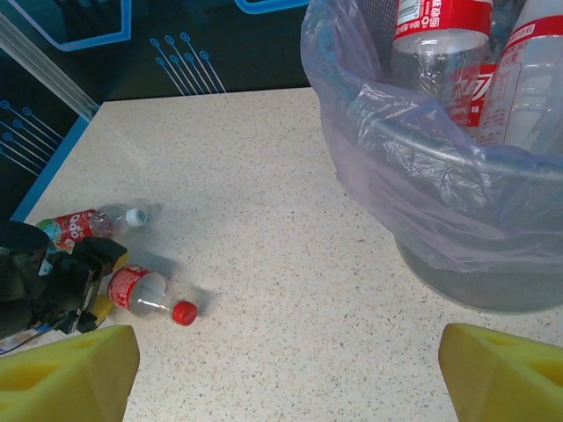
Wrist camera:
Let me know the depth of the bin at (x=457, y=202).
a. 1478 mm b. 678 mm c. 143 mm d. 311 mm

c

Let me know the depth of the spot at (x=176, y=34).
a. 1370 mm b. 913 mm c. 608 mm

c

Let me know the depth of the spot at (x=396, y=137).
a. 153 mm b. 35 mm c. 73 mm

a

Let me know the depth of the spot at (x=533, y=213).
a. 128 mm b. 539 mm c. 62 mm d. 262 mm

a

